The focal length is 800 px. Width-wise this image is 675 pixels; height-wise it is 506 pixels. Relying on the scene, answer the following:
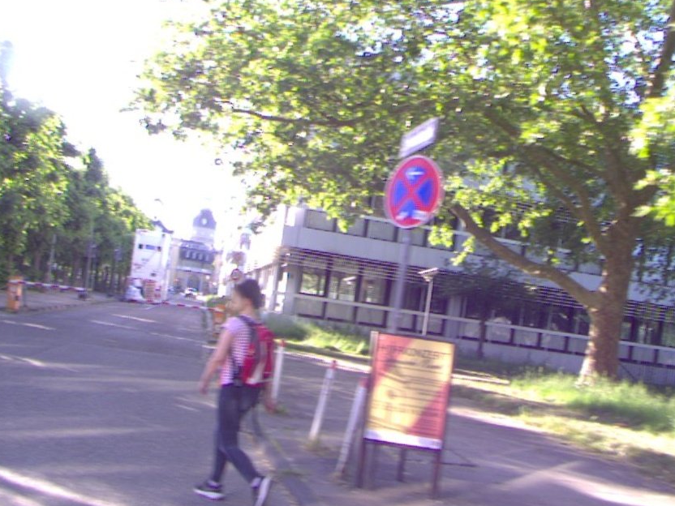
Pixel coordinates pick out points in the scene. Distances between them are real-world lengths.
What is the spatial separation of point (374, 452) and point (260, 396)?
283 centimetres

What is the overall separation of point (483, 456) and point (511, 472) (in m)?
0.76

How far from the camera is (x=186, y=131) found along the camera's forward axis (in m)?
18.3

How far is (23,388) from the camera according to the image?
33.2 ft

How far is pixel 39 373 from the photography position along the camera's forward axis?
11.8 meters

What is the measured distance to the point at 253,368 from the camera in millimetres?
5631

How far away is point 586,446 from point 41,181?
3473 cm

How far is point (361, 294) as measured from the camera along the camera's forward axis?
1367 inches

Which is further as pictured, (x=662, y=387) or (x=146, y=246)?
(x=146, y=246)

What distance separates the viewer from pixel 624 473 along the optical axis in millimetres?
8981

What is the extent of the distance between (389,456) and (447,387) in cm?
202

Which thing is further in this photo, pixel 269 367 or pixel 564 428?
pixel 564 428

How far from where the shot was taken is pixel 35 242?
4675 cm

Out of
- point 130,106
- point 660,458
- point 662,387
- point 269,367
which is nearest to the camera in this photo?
point 269,367

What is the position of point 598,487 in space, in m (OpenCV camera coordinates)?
(2.68, 2.32, 7.94)

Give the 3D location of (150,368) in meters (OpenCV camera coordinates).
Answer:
(-3.43, 2.07, 14.81)

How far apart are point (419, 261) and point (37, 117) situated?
16844mm

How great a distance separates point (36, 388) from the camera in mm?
10457

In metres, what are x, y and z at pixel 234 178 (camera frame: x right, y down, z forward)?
(-3.32, -2.29, 26.53)

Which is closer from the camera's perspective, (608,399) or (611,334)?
(608,399)

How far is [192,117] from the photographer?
15677 millimetres

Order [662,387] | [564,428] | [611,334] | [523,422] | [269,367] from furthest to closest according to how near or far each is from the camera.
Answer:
1. [662,387]
2. [611,334]
3. [523,422]
4. [564,428]
5. [269,367]

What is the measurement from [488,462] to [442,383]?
2.69 m
